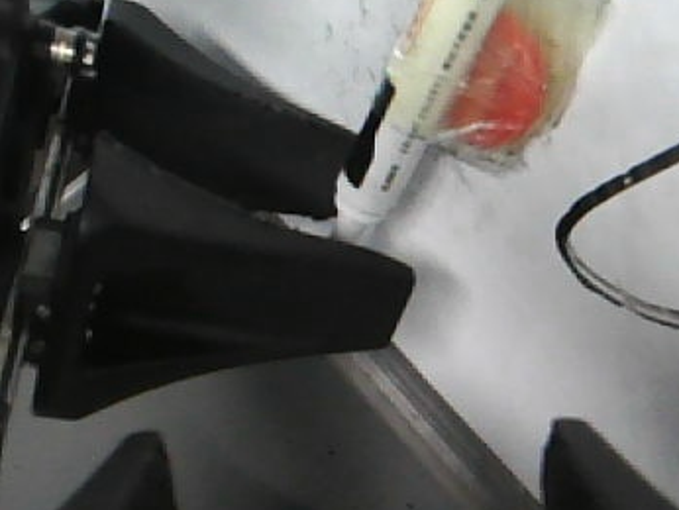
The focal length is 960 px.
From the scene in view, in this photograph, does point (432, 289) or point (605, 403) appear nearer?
point (605, 403)

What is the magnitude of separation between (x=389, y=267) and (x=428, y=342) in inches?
2.23

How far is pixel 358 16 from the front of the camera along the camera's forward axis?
0.779ft

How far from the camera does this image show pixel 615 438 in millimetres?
214

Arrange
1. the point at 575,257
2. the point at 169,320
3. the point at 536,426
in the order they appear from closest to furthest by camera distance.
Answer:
the point at 169,320 < the point at 575,257 < the point at 536,426

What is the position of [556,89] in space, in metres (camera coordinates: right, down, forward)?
(0.045, -0.035, 0.199)

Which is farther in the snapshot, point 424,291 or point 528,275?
point 424,291

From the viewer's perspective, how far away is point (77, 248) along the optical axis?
16.8 centimetres

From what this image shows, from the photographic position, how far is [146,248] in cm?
17.4

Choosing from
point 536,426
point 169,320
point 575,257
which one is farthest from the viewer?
point 536,426

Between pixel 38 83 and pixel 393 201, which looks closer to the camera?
pixel 38 83

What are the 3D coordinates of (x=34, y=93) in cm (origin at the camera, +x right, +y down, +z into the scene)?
(-6.1, -3.3, 19.4)

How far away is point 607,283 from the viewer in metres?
0.205

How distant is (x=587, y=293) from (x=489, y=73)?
5.3cm

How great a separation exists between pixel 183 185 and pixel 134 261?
0.060 ft

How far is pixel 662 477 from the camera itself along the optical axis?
0.208 m

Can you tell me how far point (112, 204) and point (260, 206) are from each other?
0.238ft

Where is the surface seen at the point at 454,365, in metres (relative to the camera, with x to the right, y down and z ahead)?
(0.029, 0.028, 0.244)

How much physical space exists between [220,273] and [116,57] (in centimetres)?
6.5

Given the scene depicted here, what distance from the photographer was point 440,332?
0.245 meters

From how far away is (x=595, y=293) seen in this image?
20.8cm

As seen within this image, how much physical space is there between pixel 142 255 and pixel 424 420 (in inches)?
4.22

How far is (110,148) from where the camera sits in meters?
0.179
